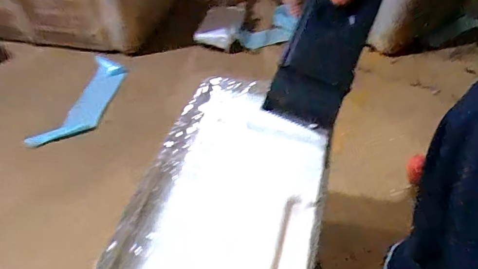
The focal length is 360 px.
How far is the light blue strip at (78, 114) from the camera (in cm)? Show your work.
Edge pixels: (108, 58), (32, 147)
Physical size ≈ 27.1 cm
Size in the image = √((108 - 32)² + (147 - 58)²) = 117 px
Depth = focal length × physical size / size in the image = 360 × 27.1 / 117 = 83.4 cm
